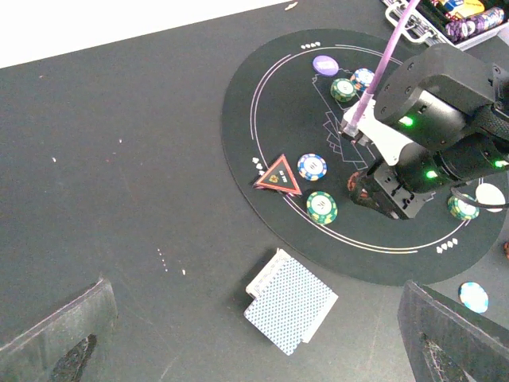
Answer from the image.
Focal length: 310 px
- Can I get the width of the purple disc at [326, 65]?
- I'd say 4.6cm.
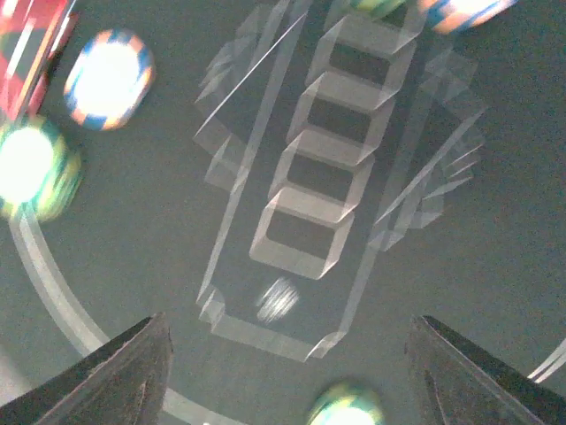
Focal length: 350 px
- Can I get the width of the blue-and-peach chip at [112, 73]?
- I'd say 4.0cm.
